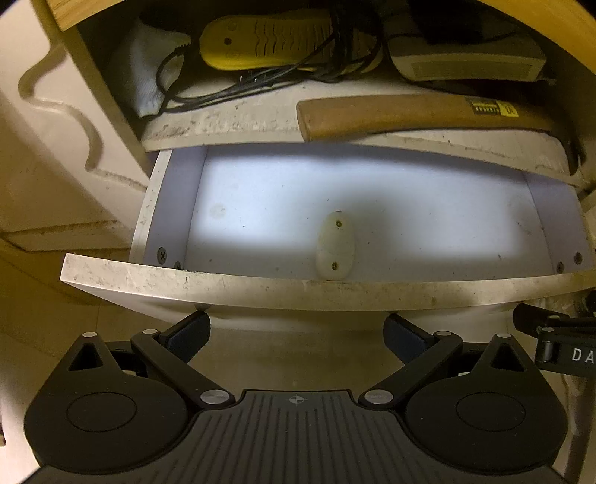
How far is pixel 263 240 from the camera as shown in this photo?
244 mm

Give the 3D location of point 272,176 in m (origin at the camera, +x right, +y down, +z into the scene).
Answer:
(-0.024, -0.074, 0.267)

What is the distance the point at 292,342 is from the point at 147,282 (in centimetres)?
12.9

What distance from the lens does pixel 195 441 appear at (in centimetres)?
4.4

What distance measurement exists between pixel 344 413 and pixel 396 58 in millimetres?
241

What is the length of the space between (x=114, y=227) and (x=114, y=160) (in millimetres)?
159

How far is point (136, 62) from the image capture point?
14.7 centimetres

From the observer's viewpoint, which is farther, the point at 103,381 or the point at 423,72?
the point at 423,72

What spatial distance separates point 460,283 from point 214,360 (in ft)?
0.617

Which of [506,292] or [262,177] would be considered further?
[262,177]

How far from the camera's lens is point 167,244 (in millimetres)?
202

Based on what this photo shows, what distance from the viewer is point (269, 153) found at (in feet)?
0.909

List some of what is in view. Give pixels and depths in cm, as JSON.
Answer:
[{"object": "beige box", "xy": [465, 61], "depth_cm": 16.0}, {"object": "white cloth", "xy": [145, 77], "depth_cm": 15.9}, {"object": "wooden-handled hammer", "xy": [409, 115], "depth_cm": 16.1}, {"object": "white drawer", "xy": [260, 288], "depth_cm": 12.5}, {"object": "small oval fitting", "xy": [334, 245], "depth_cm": 21.7}]

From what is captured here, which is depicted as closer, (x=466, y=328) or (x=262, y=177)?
(x=466, y=328)

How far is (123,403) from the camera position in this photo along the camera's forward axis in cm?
5.0

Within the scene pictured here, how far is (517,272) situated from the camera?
22.6 cm

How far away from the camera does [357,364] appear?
0.205 meters

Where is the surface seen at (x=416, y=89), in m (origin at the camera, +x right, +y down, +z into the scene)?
(0.107, -0.143, 0.199)
